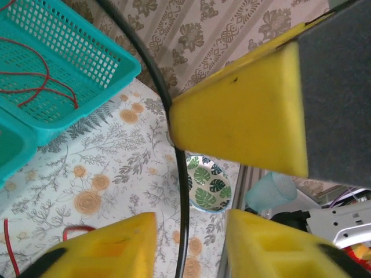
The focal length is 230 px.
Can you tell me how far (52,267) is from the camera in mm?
57

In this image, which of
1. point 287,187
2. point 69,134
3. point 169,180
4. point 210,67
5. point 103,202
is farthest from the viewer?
point 210,67

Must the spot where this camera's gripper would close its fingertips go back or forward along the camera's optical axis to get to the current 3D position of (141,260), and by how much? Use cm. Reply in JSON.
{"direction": "back", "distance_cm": 2.5}

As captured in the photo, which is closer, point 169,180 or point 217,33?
point 169,180

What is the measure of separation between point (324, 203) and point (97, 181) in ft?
2.052

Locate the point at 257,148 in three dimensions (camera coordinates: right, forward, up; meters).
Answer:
(0.018, 0.059, -0.003)

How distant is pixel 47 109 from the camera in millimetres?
407

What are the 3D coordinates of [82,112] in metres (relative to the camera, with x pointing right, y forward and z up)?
(-0.149, 0.317, 0.038)

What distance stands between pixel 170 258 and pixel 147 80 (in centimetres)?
48.0

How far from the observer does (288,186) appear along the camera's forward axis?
0.497m

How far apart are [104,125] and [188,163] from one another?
187 millimetres

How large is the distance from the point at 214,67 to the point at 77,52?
1.054 feet

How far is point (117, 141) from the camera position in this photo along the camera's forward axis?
0.452 meters

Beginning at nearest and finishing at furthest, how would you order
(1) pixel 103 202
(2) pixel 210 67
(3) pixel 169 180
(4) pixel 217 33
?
(1) pixel 103 202
(3) pixel 169 180
(4) pixel 217 33
(2) pixel 210 67

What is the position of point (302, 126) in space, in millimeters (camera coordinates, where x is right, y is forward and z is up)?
(28, 56, 3)

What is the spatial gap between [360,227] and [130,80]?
437 millimetres

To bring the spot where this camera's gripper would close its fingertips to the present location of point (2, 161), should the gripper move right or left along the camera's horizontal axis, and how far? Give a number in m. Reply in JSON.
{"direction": "left", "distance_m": 0.233}

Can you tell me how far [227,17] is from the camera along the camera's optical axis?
50.4cm

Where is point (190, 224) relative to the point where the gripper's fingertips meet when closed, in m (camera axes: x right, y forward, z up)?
(0.004, 0.332, -0.128)

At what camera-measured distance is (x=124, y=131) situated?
47.5cm

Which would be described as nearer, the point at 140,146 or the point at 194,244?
the point at 194,244

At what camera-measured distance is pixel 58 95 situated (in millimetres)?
436

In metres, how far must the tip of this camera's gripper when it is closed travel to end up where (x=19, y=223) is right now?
0.307

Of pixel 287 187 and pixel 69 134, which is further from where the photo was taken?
pixel 287 187

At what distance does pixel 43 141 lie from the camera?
1.109 ft

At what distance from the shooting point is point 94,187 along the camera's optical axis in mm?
373

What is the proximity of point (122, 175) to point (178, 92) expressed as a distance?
330 mm
